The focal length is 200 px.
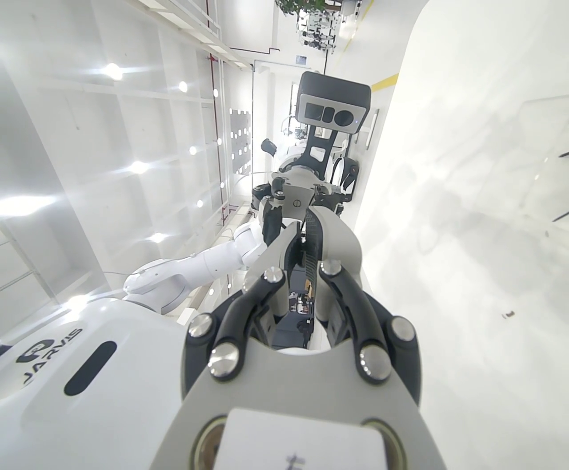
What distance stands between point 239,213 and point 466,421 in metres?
7.73

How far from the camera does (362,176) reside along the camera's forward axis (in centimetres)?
282.4

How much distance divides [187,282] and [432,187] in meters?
0.59

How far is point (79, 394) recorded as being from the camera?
26.5cm

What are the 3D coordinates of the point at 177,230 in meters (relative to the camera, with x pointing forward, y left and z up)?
(5.389, 3.398, -0.281)

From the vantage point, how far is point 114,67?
3647 mm

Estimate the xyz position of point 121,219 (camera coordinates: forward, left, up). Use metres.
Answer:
(4.057, 3.685, 0.017)

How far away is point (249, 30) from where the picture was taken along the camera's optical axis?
19.496ft

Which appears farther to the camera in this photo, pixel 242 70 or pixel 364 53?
pixel 242 70

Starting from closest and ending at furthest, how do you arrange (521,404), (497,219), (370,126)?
(521,404) < (497,219) < (370,126)

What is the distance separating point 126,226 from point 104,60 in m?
3.04

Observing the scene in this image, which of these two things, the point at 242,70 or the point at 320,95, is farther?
the point at 242,70

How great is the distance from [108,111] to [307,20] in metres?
4.97

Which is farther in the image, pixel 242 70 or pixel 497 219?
pixel 242 70

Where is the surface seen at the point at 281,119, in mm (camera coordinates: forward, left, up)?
(6840, 707, 3480)

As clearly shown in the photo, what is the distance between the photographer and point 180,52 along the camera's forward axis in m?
4.93

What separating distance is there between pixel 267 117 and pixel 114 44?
397.2 centimetres

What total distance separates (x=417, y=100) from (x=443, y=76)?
0.07 metres

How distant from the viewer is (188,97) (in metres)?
5.30

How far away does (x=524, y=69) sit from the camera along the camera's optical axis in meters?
0.20

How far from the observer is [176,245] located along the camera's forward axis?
5.42 m

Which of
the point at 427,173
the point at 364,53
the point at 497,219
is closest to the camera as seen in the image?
the point at 497,219

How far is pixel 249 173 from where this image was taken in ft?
23.73
